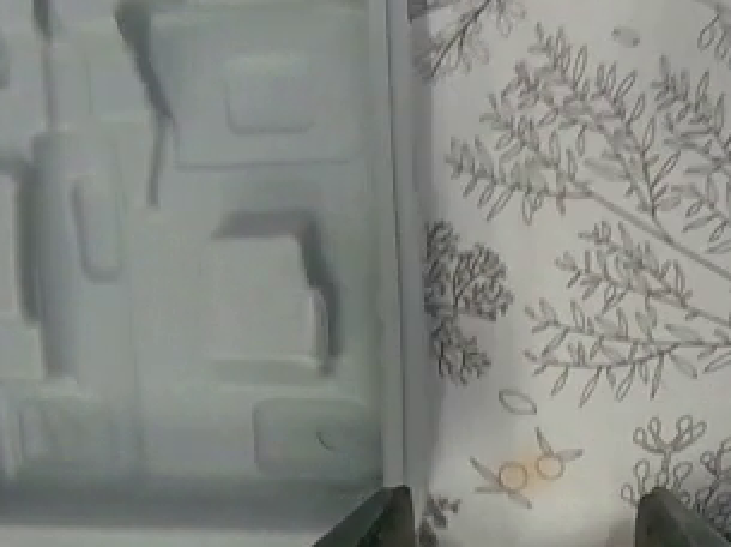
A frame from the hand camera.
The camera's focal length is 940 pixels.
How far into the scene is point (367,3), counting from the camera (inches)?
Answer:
8 in
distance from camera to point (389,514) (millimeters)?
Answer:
127 mm
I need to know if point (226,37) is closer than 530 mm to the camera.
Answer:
Yes
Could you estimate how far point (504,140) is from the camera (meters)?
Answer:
0.21 m
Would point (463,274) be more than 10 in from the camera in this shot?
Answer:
No
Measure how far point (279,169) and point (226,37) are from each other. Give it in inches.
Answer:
1 in
